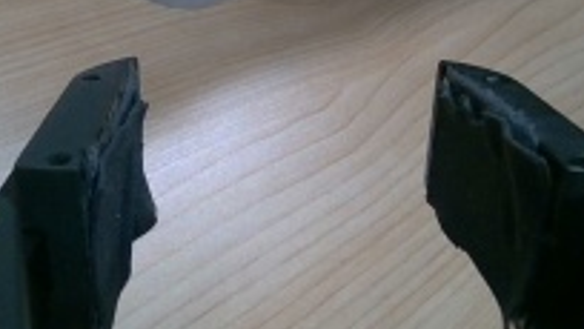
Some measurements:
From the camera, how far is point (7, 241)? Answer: Approx. 6.4 centimeters
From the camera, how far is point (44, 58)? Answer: Approx. 18.8 centimeters
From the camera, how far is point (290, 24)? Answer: Approx. 23.7 centimeters
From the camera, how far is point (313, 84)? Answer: Approx. 23.0 centimeters
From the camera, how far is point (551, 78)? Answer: Approx. 29.1 centimeters
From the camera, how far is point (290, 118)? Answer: Approx. 22.0 centimeters
